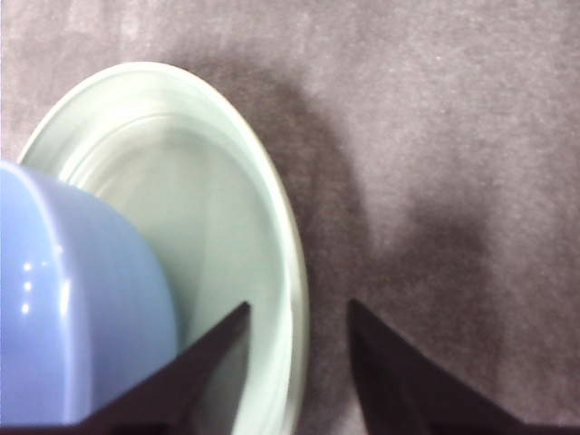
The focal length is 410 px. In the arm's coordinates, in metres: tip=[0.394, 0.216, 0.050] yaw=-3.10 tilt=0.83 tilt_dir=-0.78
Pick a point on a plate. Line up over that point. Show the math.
Plate: at (209, 208)
Spot straight below the gripper: (300, 314)
Offset right in the image: about -0.045 m
Offset up in the image: about 0.039 m
Image right, in the arm's axes = (cos(yaw), sin(yaw)) = (cos(-3.10), sin(-3.10)) = (-0.999, -0.042)
Image up, in the arm's axes = (-sin(yaw), cos(yaw)) = (0.042, -0.999)
Move = offset right * image right + offset up * image up = -0.045 * (-0.999, -0.042) + 0.039 * (0.042, -0.999) = (0.047, -0.037) m
Goal = tip + move = (0.394, 0.216) + (0.047, -0.037) = (0.441, 0.179) m
Length of the move = sqrt(0.047^2 + (-0.037)^2) = 0.060 m
Lined up before moving (within 0.02 m)? 0.060 >= 0.02, so no
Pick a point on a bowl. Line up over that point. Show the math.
Bowl: at (73, 309)
Spot straight below the gripper: (300, 314)
Offset right in the image: about -0.032 m
Offset up in the image: about 0.001 m
Image right, in the arm's axes = (cos(yaw), sin(yaw)) = (cos(-3.10), sin(-3.10)) = (-0.999, -0.042)
Image up, in the arm's axes = (-sin(yaw), cos(yaw)) = (0.042, -0.999)
Move = offset right * image right + offset up * image up = -0.032 * (-0.999, -0.042) + 0.001 * (0.042, -0.999) = (0.032, 0.000) m
Goal = tip + move = (0.394, 0.216) + (0.032, 0.000) = (0.426, 0.216) m
Length of the move = sqrt(0.032^2 + 0.000^2) = 0.032 m
Lined up before moving (within 0.02 m)? 0.032 >= 0.02, so no
